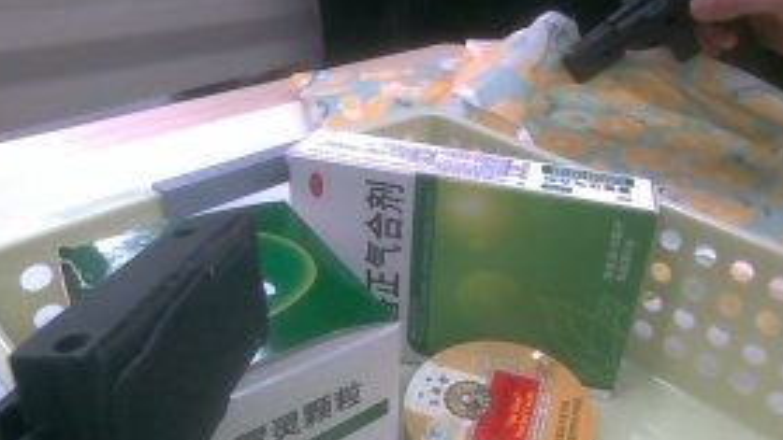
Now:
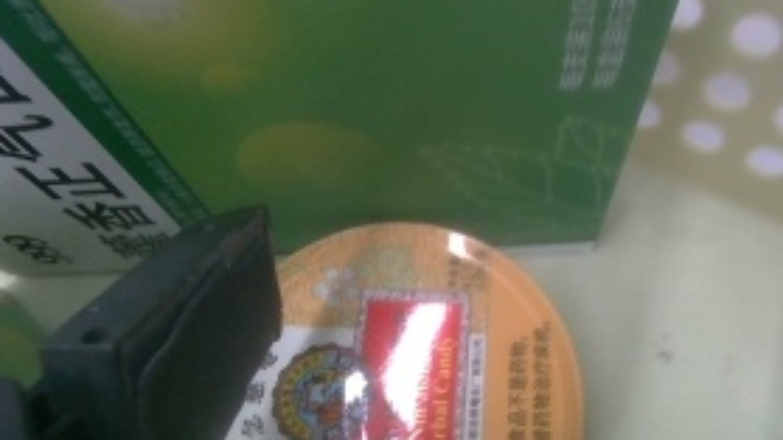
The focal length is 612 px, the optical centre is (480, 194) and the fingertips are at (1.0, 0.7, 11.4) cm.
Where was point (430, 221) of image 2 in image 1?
[530, 349]
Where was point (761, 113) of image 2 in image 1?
[701, 332]
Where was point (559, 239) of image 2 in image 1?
[593, 383]
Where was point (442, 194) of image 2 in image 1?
[540, 331]
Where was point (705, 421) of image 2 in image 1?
out of view
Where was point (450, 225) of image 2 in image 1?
[538, 355]
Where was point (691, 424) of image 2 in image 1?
out of view
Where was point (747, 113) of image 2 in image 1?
[694, 332]
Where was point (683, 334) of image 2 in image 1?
out of view
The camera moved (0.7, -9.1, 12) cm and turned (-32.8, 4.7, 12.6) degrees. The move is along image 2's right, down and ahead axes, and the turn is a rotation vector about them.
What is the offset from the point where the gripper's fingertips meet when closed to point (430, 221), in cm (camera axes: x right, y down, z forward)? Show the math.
In image 1: (530, 349)
Lens distortion: small
With the camera's turn undone = (530, 349) rotated by (32.8, -4.7, -12.6) degrees = (473, -19)
Parallax in y = -19 − 221 = -240 px
Pixels from centre = -19 − 194 = -213 px
Depth = (focal length × move down − pixels from centre × move ahead) / parallax = (612 × (-9.1) − (-213) × 12) / (-240) = (-5569.2 − (-2556)) / (-240) = -3013.2 / (-240) = 12.6 cm
Right of the camera = (x − centre x) × depth / focal length = (430 − 480) × 12.6 / 612 = -1.0 cm
Down from the camera = (y − centre y) × depth / focal length = (221 − 194) × 12.6 / 612 = 0.6 cm
Offset = (right, down, depth) − fingertips = (-1.0, 0.6, 12.6) − (1.0, 0.7, 11.4) = (-2.0, -0.1, 1.2) cm
Is that point where the fingertips would close? maybe
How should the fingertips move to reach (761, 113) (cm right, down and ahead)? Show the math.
In image 1: (701, 332)
Lens distortion: small
With the camera's turn undone = (701, 332) rotated by (32.8, -4.7, -12.6) degrees = (641, -76)
Parallax in y = -76 − 113 = -189 px
Pixels from centre = -76 − 194 = -270 px
Depth = (focal length × move down − pixels from centre × move ahead) / parallax = (612 × (-9.1) − (-270) × 12) / (-189) = (-5569.2 − (-3240)) / (-189) = -2329.2 / (-189) = 12.3 cm
Right of the camera = (x − centre x) × depth / focal length = (761 − 480) × 12.3 / 612 = 5.6 cm
Down from the camera = (y − centre y) × depth / focal length = (113 − 194) × 12.3 / 612 = -1.6 cm
Offset = (right, down, depth) − fingertips = (5.6, -1.6, 12.3) − (1.0, 0.7, 11.4) = (4.6, -2.3, 0.9) cm
Is that point where the fingertips would close? no
